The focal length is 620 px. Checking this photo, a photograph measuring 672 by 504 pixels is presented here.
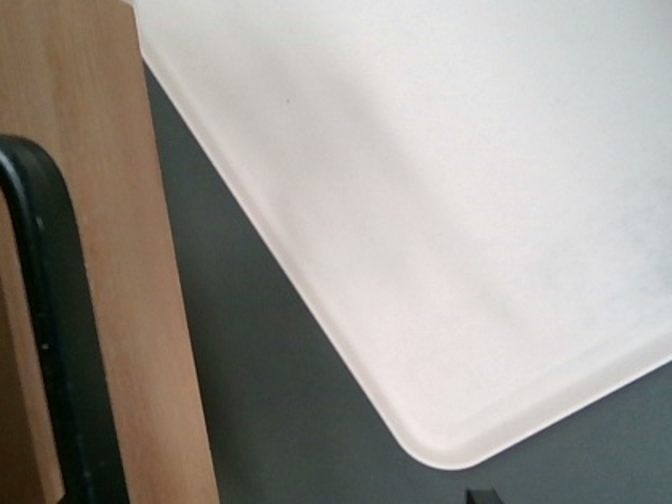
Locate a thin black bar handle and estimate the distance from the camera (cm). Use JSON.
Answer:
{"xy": [71, 368], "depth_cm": 12.1}

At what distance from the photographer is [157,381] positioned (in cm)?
20.8

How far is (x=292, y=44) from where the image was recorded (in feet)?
1.259

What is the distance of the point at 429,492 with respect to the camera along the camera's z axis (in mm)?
382

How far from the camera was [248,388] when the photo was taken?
0.413 m

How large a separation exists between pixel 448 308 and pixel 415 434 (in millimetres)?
83

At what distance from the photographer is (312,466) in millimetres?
404

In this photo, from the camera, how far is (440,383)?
373mm

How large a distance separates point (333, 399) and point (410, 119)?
181 mm

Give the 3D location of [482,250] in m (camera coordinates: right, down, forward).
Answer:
(0.085, -0.001, 0.361)

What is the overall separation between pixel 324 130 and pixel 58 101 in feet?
0.681

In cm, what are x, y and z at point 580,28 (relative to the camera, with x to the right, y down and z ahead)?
(13.0, -11.9, 33.8)

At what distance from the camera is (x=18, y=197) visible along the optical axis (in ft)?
0.408

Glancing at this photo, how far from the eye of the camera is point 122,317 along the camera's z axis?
198 millimetres

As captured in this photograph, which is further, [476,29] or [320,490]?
[320,490]

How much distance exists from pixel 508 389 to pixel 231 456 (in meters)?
0.195

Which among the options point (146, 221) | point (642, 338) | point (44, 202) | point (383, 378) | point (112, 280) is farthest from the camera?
point (383, 378)

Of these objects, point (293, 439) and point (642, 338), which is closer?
point (642, 338)
